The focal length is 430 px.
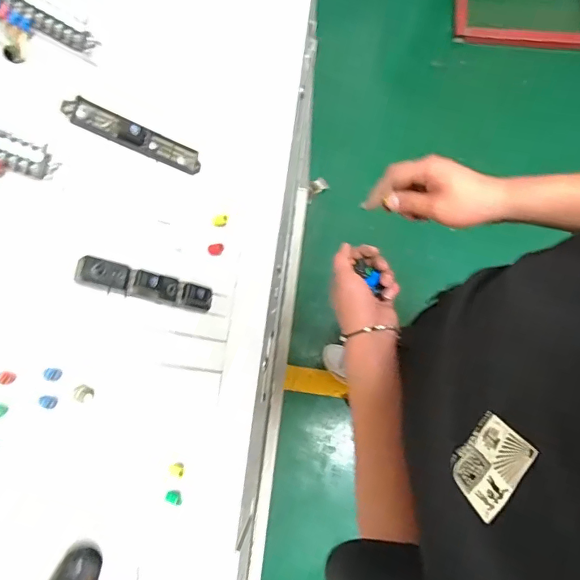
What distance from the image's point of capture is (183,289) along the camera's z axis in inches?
18.16

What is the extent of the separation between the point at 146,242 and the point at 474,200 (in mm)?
347

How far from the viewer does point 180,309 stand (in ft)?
1.559

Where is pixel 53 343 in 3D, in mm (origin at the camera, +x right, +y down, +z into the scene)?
(-217, 49, 397)

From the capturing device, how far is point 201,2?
56.2 centimetres

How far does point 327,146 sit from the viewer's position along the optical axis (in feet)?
5.314

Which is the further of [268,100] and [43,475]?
[268,100]

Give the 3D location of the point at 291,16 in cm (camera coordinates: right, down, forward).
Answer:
(0.2, -40.1, 63.2)

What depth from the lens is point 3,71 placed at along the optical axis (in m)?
0.388

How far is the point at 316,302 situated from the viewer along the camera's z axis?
4.841 feet

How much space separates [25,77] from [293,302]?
1.086 meters

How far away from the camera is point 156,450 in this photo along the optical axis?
1.484 ft

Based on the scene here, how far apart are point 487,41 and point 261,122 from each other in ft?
5.462

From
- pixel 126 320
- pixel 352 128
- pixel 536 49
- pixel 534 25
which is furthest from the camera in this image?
pixel 534 25

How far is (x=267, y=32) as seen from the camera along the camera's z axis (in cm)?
61.9

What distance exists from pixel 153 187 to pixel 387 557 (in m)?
0.426

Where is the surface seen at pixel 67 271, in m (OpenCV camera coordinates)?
(-0.210, -0.018, 0.408)

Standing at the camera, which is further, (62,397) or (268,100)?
(268,100)

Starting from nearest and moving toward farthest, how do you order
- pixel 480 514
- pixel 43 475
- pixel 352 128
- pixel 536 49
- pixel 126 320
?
pixel 480 514
pixel 43 475
pixel 126 320
pixel 352 128
pixel 536 49

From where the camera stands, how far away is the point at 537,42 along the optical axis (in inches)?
70.19

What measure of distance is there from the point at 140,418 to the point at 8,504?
12.6cm

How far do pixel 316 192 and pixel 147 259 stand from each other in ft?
3.960
